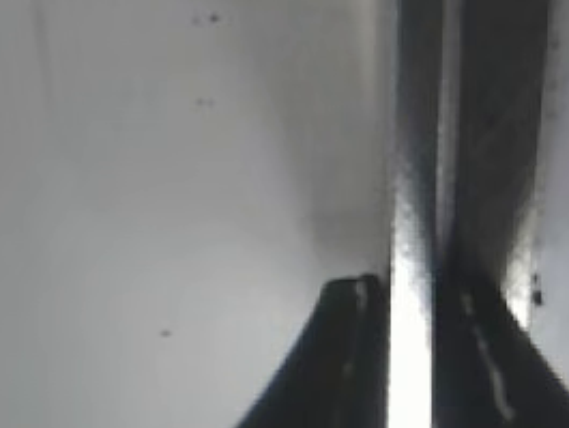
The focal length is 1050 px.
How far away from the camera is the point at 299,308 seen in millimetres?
138

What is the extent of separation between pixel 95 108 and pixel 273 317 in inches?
1.39

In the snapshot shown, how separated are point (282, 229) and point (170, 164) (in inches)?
0.62

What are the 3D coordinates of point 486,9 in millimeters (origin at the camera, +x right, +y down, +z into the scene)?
(22, -23, 115)

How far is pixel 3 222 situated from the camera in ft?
0.445

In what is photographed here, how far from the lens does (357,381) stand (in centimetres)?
9.7

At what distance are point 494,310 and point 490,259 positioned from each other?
21 millimetres

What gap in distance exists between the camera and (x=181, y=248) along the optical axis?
0.442ft

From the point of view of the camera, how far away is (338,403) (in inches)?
3.65

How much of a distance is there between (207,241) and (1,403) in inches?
1.52

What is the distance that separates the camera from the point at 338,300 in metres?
0.113

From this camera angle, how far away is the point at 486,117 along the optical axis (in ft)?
0.396

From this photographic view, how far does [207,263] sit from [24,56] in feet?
0.110

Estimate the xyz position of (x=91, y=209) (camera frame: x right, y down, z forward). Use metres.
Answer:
(-0.024, -0.001, 0.133)

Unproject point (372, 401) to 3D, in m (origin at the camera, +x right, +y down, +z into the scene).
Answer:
(0.008, 0.017, 0.100)

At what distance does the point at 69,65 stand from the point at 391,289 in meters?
0.047

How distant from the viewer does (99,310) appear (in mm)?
140

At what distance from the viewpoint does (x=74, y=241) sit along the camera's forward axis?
13.6 cm
